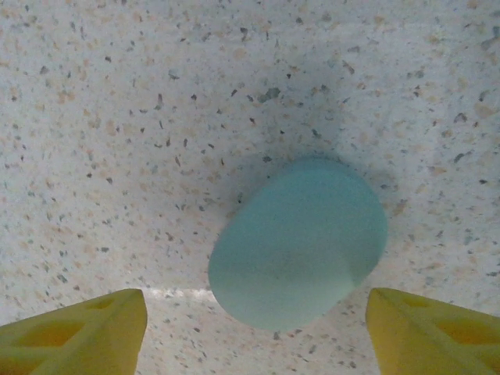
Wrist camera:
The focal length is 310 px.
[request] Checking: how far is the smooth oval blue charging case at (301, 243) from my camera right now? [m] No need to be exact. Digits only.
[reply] 0.09
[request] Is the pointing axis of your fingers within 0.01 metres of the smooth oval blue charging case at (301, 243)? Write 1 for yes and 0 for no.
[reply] 0
